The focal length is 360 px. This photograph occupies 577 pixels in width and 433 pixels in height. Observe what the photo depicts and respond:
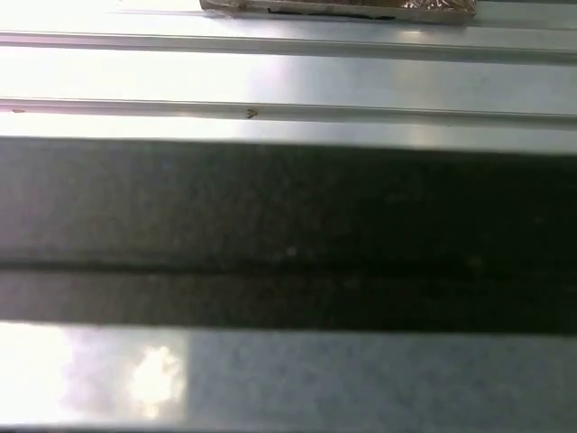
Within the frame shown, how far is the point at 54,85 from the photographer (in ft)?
0.66

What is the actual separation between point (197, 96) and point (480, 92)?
16.3 centimetres

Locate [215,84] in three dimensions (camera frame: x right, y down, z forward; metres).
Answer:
(-0.041, -0.078, 0.205)

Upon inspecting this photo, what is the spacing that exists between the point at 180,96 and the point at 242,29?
0.175ft

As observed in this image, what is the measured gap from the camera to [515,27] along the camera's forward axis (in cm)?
20.8

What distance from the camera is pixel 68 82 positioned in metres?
0.20

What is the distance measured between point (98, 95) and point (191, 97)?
53 millimetres

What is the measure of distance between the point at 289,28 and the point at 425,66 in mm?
82

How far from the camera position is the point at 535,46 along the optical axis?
0.678 feet

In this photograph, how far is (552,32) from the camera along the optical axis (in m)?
0.21

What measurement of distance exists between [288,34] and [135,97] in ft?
0.31

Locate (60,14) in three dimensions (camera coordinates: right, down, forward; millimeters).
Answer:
(-131, -120, 206)

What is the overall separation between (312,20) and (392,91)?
0.208 feet

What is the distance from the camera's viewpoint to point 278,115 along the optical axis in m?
0.20

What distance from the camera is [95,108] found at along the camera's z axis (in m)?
0.20

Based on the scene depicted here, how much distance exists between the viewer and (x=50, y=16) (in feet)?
0.68

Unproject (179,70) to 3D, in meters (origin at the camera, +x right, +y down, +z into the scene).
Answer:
(-0.061, -0.086, 0.205)

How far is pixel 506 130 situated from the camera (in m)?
0.20
